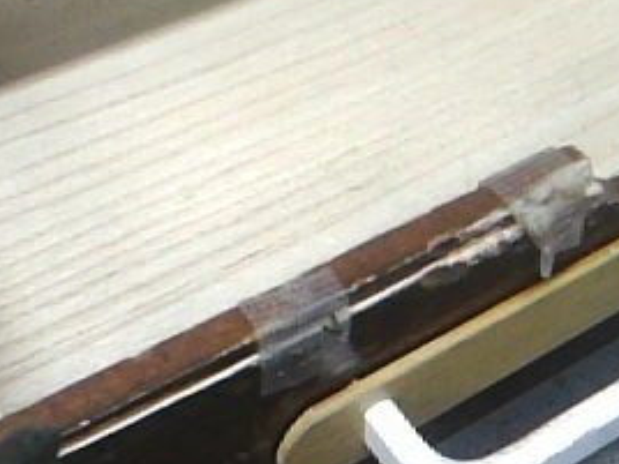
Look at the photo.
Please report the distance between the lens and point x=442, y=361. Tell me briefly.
I'd estimate 0.243 m.
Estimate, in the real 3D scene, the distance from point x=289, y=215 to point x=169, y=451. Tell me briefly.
Roughly 0.124 m.
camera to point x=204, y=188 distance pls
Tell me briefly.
The depth is 0.346 m.
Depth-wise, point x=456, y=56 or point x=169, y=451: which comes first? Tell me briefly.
Point x=169, y=451 sits closer.
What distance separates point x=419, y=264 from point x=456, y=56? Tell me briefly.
About 0.164 m.
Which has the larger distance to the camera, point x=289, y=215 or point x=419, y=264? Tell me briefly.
Point x=289, y=215 is the farther one.
